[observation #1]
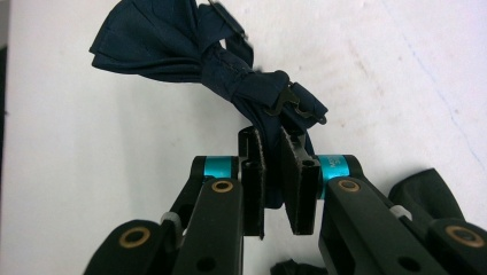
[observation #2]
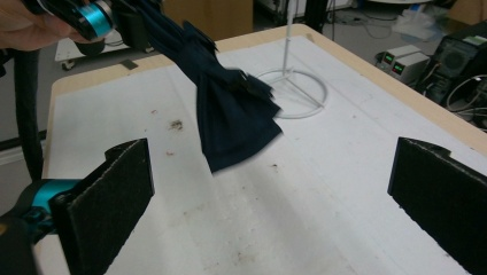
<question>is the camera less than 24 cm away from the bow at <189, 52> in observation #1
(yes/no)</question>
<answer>yes</answer>
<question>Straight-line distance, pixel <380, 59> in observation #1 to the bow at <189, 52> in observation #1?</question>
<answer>Around 14.3 cm.</answer>
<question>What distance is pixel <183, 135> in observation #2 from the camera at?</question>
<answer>It's roughly 35.2 cm from the lens.</answer>
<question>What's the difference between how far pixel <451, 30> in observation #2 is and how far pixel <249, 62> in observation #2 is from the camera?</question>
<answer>It's 149.7 cm deeper.</answer>
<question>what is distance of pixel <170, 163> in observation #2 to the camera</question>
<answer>About 31.7 cm from the camera.</answer>
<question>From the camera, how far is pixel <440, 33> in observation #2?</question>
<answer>It's 201.6 cm away.</answer>
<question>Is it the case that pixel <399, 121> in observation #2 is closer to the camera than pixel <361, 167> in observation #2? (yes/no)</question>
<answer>no</answer>
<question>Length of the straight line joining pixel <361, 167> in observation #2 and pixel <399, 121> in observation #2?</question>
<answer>11.6 cm</answer>
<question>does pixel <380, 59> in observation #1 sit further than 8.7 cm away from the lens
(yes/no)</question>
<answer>yes</answer>
